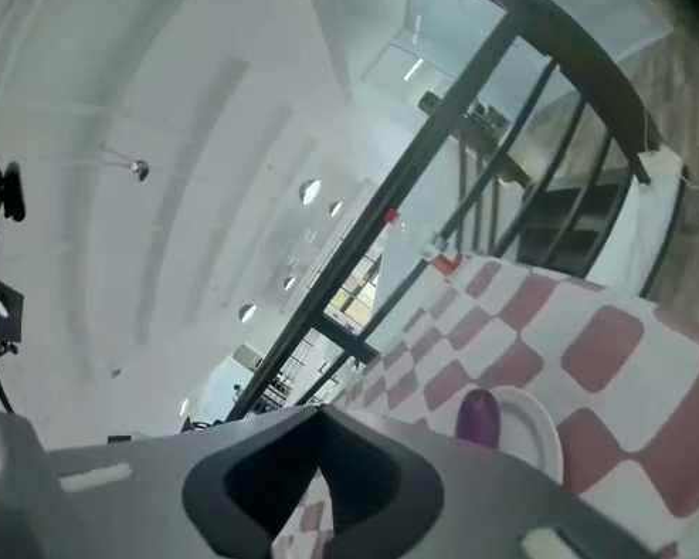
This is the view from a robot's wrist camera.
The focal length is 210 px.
closer to camera: point column 203, row 197 or the eggplant @ column 478, row 416?
(a) point column 203, row 197
(b) the eggplant @ column 478, row 416
b
Point column 199, row 129 is how far from the camera?
(a) 1.5 m
(b) 2.4 m
b
I'd like the distance from the camera to point column 241, row 183.
(a) 15.4 m
(b) 1.8 m
(c) 7.6 m
(d) 3.7 m
d
